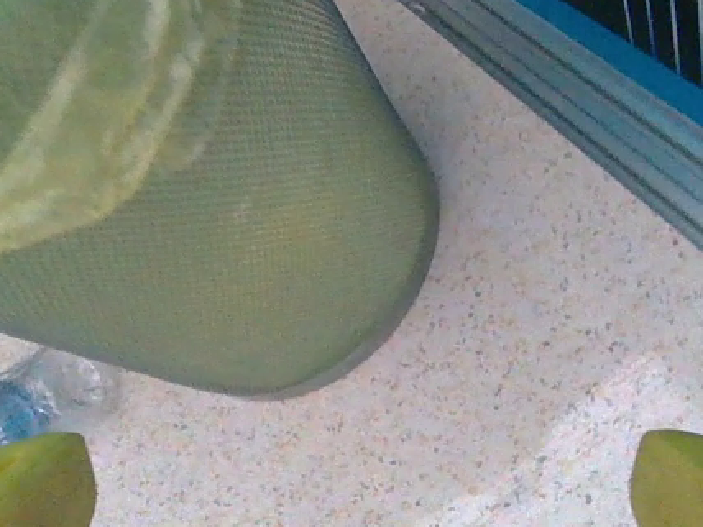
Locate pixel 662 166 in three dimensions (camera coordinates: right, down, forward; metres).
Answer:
(0.162, -0.051, 0.332)

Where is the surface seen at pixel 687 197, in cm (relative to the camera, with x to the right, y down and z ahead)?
(16.8, -3.3, 31.9)

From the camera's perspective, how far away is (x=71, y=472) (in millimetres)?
89

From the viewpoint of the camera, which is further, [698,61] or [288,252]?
[698,61]

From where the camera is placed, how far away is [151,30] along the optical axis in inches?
6.78

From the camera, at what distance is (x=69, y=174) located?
17.9 cm

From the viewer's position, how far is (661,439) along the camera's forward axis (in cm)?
8.6

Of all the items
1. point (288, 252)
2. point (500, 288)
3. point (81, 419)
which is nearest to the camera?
point (288, 252)

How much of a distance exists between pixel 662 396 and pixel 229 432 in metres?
0.240

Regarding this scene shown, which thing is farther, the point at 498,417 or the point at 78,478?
the point at 498,417

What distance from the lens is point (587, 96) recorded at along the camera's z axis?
379 millimetres

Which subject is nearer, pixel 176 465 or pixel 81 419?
pixel 176 465

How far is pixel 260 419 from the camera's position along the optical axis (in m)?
0.387

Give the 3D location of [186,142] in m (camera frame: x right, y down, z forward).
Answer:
(-0.053, -0.039, 0.204)

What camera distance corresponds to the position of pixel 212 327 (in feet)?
0.933

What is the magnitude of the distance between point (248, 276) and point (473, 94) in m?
0.220

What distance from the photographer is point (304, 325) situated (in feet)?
1.041

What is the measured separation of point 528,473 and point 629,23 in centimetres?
25.4

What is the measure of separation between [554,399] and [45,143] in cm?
24.8

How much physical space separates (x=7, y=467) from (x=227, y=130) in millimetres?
155

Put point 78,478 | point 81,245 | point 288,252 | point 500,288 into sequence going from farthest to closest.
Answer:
point 500,288 > point 288,252 > point 81,245 > point 78,478

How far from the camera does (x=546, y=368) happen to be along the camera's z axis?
1.049ft

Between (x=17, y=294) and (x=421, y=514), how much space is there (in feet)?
0.693
